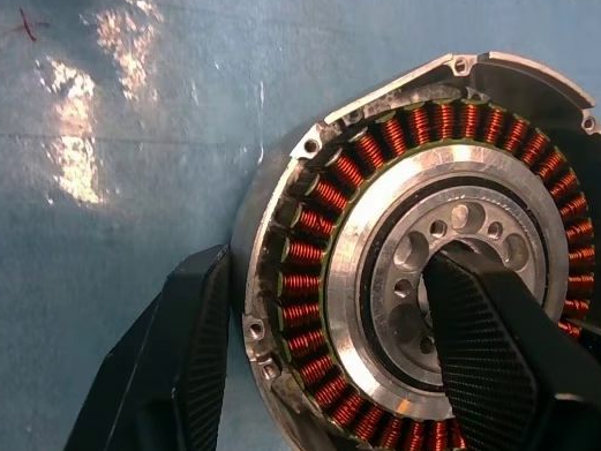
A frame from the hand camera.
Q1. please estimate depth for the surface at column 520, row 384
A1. around 67 millimeters

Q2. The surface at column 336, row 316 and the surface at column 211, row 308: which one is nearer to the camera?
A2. the surface at column 211, row 308

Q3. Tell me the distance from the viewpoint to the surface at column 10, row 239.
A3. around 89 millimeters

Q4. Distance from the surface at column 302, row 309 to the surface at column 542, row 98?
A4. around 74 millimeters

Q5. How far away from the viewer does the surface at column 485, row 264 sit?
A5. around 87 millimeters

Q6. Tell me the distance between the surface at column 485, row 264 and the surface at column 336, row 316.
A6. around 33 millimeters

